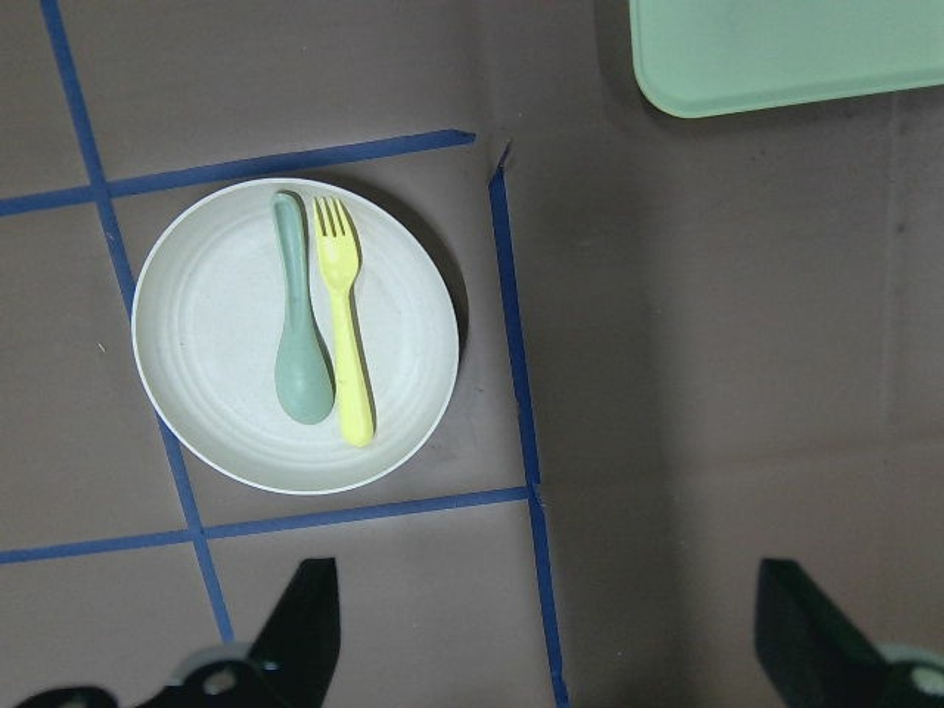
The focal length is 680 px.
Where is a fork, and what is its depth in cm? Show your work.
Location: (339, 258)
Opposite edges: (332, 198), (357, 446)
Apparent span = sqrt((357 - 332)^2 + (446 - 198)^2) = 249 px
Real span: about 16.0 cm
Distance from the camera = focal length * real span / apparent span = 680 * 16.0 / 249 = 43.7 cm
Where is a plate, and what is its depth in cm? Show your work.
Location: (208, 310)
Opposite edges: (133, 336), (456, 336)
Apparent span = 456 - 133 = 323 px
Real span: about 20.0 cm
Distance from the camera = focal length * real span / apparent span = 680 * 20.0 / 323 = 42.1 cm
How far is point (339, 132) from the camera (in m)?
0.414
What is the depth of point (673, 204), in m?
0.424
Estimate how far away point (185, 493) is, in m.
0.478
